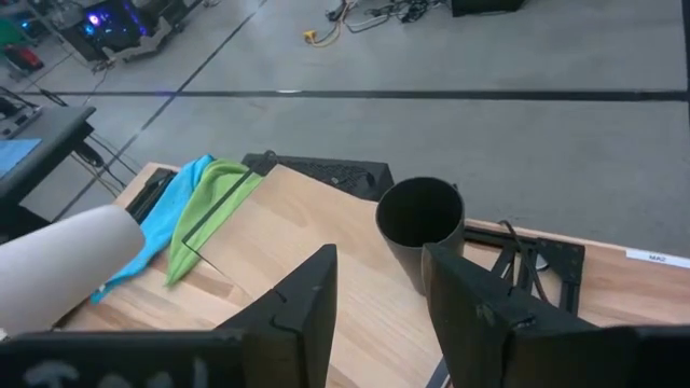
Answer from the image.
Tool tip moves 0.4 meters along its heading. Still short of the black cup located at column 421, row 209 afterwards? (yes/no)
no
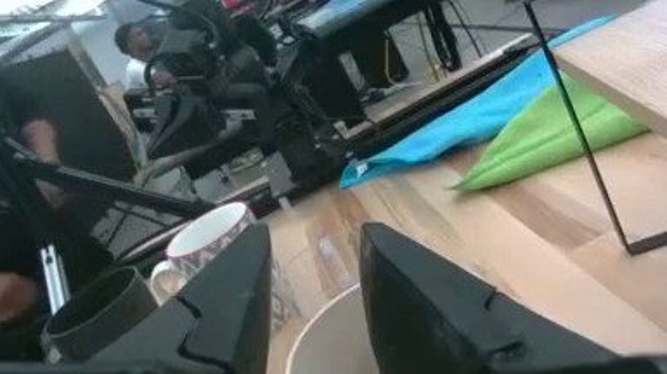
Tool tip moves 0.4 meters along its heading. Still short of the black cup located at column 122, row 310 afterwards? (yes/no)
no
